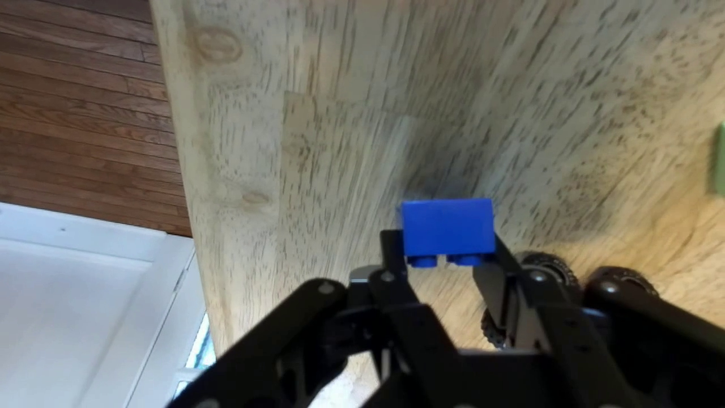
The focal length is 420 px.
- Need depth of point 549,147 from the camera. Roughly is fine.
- 0.15 m
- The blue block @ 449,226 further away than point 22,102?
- no
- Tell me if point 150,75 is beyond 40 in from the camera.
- yes
